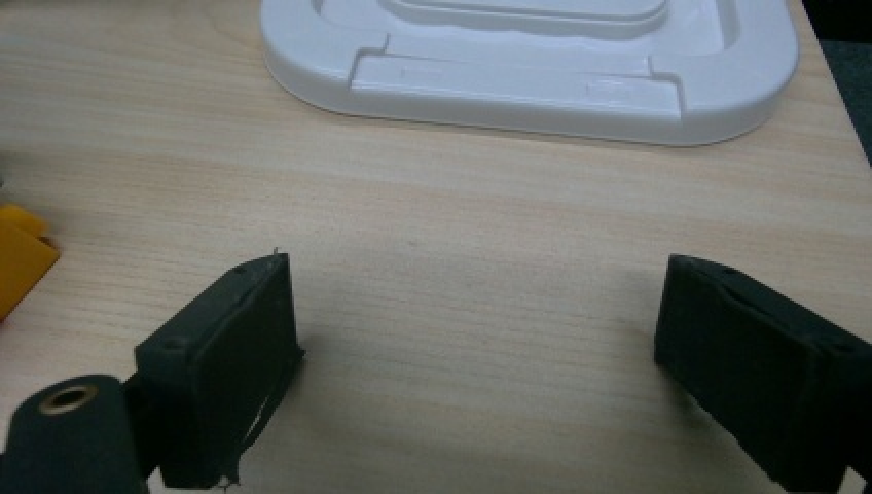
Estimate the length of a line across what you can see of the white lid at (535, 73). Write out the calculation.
Real size ≈ 15.1 cm
Opposite edges: (272, 73), (792, 73)
Size in the image = 792 - 272 = 520 px
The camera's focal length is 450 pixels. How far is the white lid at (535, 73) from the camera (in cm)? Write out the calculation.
Distance from the camera = focal length · real size / size in the image = 450 · 15.1 / 520 = 13.1 cm
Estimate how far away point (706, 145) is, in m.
0.129
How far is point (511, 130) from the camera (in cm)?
13.1
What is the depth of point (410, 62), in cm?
13.1
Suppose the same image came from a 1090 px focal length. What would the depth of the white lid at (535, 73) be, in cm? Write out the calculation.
Distance from the camera = focal length · real size / size in the image = 1090 · 15.1 / 520 = 31.7 cm
